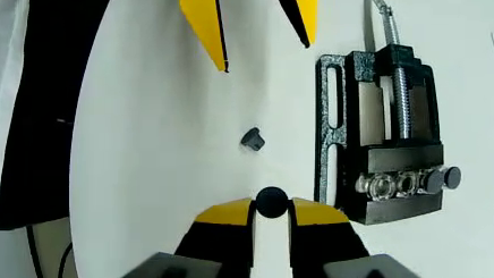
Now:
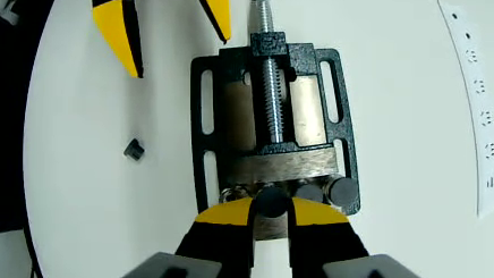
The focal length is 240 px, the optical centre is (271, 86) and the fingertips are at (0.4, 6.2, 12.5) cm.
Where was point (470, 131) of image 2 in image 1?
out of view
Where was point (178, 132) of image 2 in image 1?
[302, 124]
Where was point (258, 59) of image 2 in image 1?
[393, 67]
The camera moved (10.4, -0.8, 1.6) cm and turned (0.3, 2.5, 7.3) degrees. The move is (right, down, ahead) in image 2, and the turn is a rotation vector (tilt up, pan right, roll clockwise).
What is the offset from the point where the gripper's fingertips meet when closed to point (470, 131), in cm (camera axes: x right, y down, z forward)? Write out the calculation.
Match in image 1: out of view, so can't triangulate
Estimated depth ≈ 21.0 cm
Right of the camera ≈ 23.9 cm
Down from the camera ≈ 5.4 cm
From the fingertips = (right, down, depth) − fingertips = (23.9, 5.4, 21.0) − (0.4, 6.2, 12.5) = (23.5, -0.8, 8.5) cm
Would the fingertips close on that exact spot? no
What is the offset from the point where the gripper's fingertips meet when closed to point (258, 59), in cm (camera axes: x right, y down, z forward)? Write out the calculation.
Match in image 1: (393, 67)
Lens distortion: too large to triangulate
Estimated depth ≈ 17.9 cm
Right of the camera = (x − centre x) × depth ÷ focal length = (258 − 271) × 17.9 ÷ 240 = -1.0 cm
Down from the camera = (y − centre y) × depth ÷ focal length = (59 − 86) × 17.9 ÷ 240 = -2.0 cm
From the fingertips = (right, down, depth) − fingertips = (-1.0, -2.0, 17.9) − (0.4, 6.2, 12.5) = (-1.4, -8.2, 5.4) cm
Would the fingertips close on that exact spot? no
